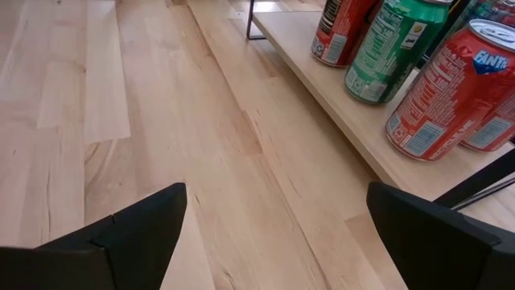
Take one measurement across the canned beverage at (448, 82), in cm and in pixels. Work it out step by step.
Physical size: about 6.4 cm
Endpoints: (429, 62), (483, 117)
Apparent size = sqrt((483 - 429)^2 + (117 - 62)^2) = 77 px
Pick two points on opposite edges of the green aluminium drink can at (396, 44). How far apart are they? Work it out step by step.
Physical size: about 6.1 cm
Endpoints: (368, 29), (420, 58)
Apparent size = sqrt((420 - 368)^2 + (58 - 29)^2) = 60 px
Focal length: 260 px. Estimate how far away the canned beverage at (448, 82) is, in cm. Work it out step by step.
Depth = focal length * physical size / apparent size = 260 * 6.4 / 77 = 21.6 cm
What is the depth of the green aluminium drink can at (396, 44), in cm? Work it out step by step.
Depth = focal length * physical size / apparent size = 260 * 6.1 / 60 = 26.4 cm
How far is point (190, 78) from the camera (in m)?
0.376
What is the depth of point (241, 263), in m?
0.220
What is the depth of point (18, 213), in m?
0.218
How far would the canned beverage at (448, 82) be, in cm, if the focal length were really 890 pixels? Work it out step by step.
Depth = focal length * physical size / apparent size = 890 * 6.4 / 77 = 74.0 cm
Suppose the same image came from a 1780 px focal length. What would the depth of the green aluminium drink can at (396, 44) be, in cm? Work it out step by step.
Depth = focal length * physical size / apparent size = 1780 * 6.1 / 60 = 181.0 cm
